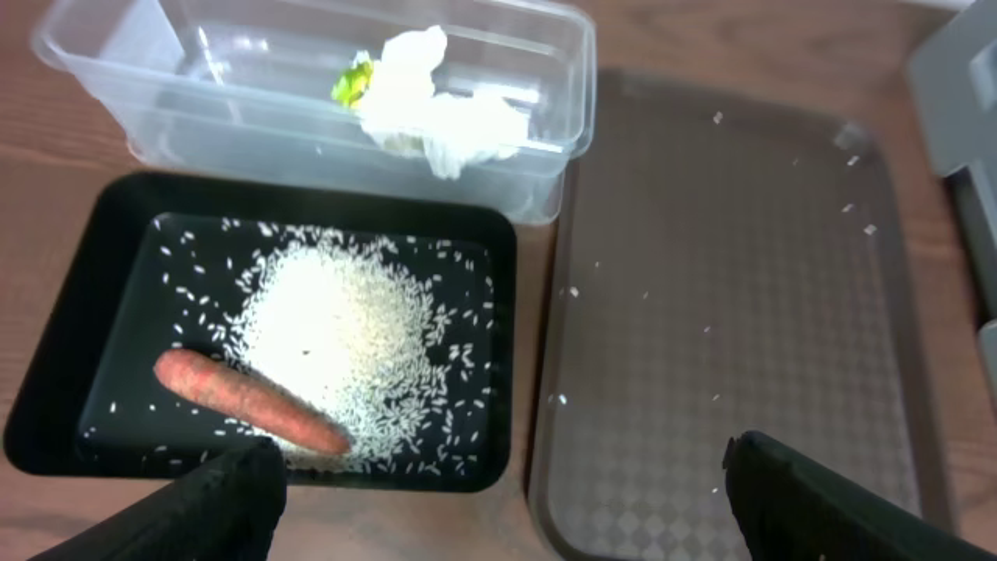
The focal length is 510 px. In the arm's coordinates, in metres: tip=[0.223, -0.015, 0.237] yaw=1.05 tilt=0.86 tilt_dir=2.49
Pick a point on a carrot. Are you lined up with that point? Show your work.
Carrot: at (203, 381)
Going straight down, the gripper lands at: (438, 480)
Offset right in the picture ≈ -0.143 m
Offset up in the picture ≈ 0.053 m
Picture right, in the arm's axes = (cos(yaw), sin(yaw)) = (cos(1.05), sin(1.05)) = (0.498, 0.867)
Picture up, in the arm's axes = (-sin(yaw), cos(yaw)) = (-0.867, 0.498)
Move = offset right × picture right + offset up × picture up = -0.143 × (0.498, 0.867) + 0.053 × (-0.867, 0.498) = (-0.117, -0.098) m
Target = tip + move = (0.223, -0.015) + (-0.117, -0.098) = (0.106, -0.113) m
Length of the move = √((-0.117)² + (-0.098)²) = 0.153 m
Lined up (within 0.02 m)? 0.153 ≥ 0.02, so no
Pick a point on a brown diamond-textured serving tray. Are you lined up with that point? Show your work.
Brown diamond-textured serving tray: at (732, 329)
Going straight down, the gripper lands at: (438, 480)
Offset right in the picture ≈ 0.220 m
Offset up in the picture ≈ 0.112 m
Picture right, in the arm's axes = (cos(yaw), sin(yaw)) = (cos(1.05), sin(1.05)) = (0.498, 0.867)
Picture up, in the arm's axes = (-sin(yaw), cos(yaw)) = (-0.867, 0.498)
Move = offset right × picture right + offset up × picture up = 0.220 × (0.498, 0.867) + 0.112 × (-0.867, 0.498) = (0.012, 0.247) m
Target = tip + move = (0.223, -0.015) + (0.012, 0.247) = (0.235, 0.232) m
Length of the move = √(0.012² + 0.247²) = 0.247 m
Lined up (within 0.02 m)? 0.247 ≥ 0.02, so no
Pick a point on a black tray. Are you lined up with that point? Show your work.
Black tray: at (116, 314)
Going straight down, the gripper lands at: (438, 480)
Offset right in the picture ≈ -0.217 m
Offset up in the picture ≈ 0.098 m
Picture right, in the arm's axes = (cos(yaw), sin(yaw)) = (cos(1.05), sin(1.05)) = (0.498, 0.867)
Picture up, in the arm's axes = (-sin(yaw), cos(yaw)) = (-0.867, 0.498)
Move = offset right × picture right + offset up × picture up = -0.217 × (0.498, 0.867) + 0.098 × (-0.867, 0.498) = (-0.193, -0.139) m
Target = tip + move = (0.223, -0.015) + (-0.193, -0.139) = (0.030, -0.154) m
Length of the move = √((-0.193)² + (-0.139)²) = 0.238 m
Lined up (within 0.02 m)? 0.238 ≥ 0.02, so no
